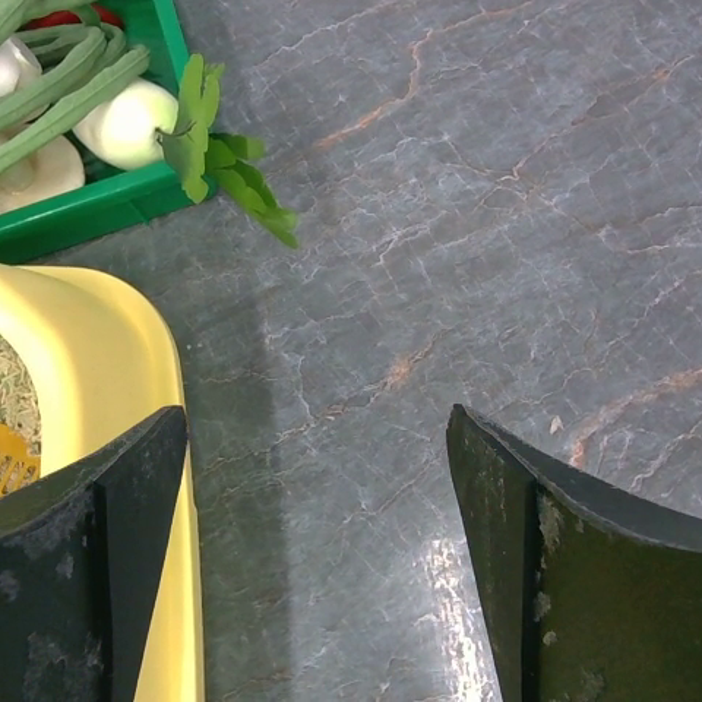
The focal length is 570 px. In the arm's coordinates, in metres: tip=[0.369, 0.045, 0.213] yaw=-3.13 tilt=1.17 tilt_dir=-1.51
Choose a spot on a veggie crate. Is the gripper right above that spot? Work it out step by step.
Veggie crate: pixel (114, 201)
Going straight down, the gripper lands at: (353, 475)
Error right in the picture ≈ -0.133 m
Error up in the picture ≈ 0.157 m
Picture right, in the arm's axes = (cos(yaw), sin(yaw)) = (cos(-3.13), sin(-3.13)) = (-1.000, -0.012)
Picture up, in the arm's axes = (-sin(yaw), cos(yaw)) = (0.012, -1.000)
Move = error right × picture right + error up × picture up = -0.133 × (-1.000, -0.012) + 0.157 × (0.012, -1.000) = (0.135, -0.155) m
Goal = tip + move = (0.369, 0.045) + (0.135, -0.155) = (0.504, -0.110) m
Length of the move = √(0.135² + (-0.155)²) = 0.206 m
Lined up (within 0.02 m)? 0.206 ≥ 0.02, so no
